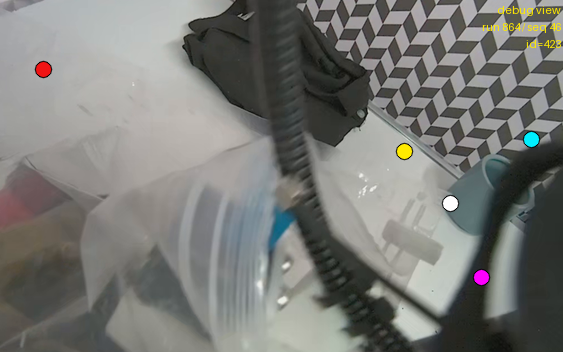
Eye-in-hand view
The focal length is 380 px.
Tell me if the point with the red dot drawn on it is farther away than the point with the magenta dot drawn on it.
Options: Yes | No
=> Yes
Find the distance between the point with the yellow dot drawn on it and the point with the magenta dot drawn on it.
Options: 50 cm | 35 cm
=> 50 cm
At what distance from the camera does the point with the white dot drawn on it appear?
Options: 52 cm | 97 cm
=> 52 cm
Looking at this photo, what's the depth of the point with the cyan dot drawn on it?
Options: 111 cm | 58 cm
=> 58 cm
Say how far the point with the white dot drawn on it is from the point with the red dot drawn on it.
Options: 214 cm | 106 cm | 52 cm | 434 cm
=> 52 cm
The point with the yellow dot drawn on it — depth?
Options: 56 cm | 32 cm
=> 56 cm
